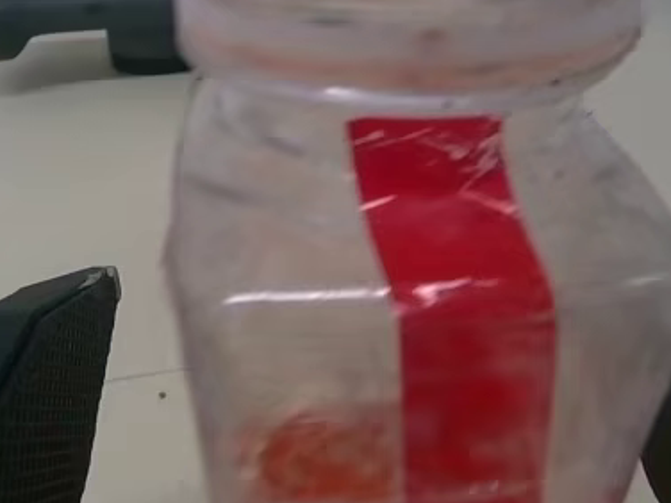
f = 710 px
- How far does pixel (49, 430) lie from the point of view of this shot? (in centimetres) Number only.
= 7.4
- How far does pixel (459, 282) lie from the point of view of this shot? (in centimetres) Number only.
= 7.9
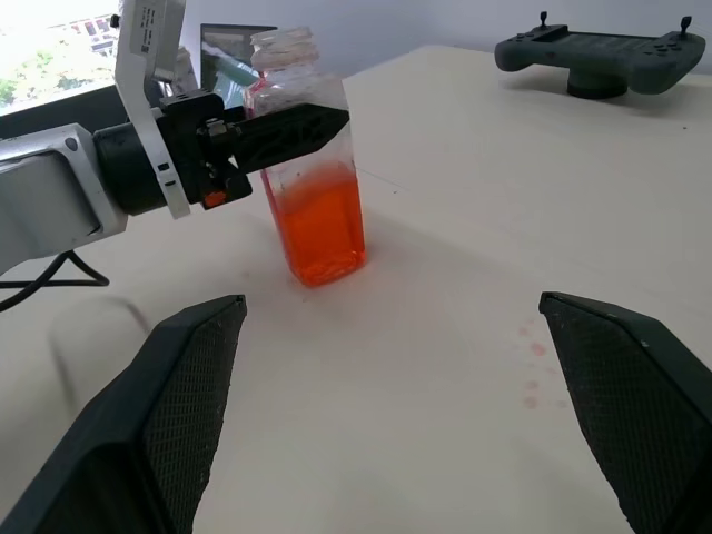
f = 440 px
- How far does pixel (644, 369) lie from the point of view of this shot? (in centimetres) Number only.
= 6.8
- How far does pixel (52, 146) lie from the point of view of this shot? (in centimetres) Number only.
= 22.1
